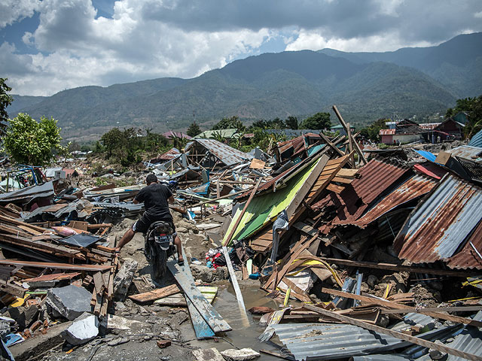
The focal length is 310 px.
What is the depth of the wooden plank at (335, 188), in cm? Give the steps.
Opposite edges: (327, 185), (342, 190)
Physical size ~ 30.5 cm
Size in pixels = sqrt((342 - 327)**2 + (190 - 185)**2) = 16 px
Depth = focal length * physical size / size in pixels = 310 * 30.5 / 16 = 590.9 cm
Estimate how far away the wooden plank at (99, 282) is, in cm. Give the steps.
Opposite edges: (96, 272), (100, 293)
Physical size ~ 29.5 cm
Size in pixels = sqrt((100 - 96)**2 + (293 - 272)**2) = 21 px
Depth = focal length * physical size / size in pixels = 310 * 29.5 / 21 = 435.5 cm
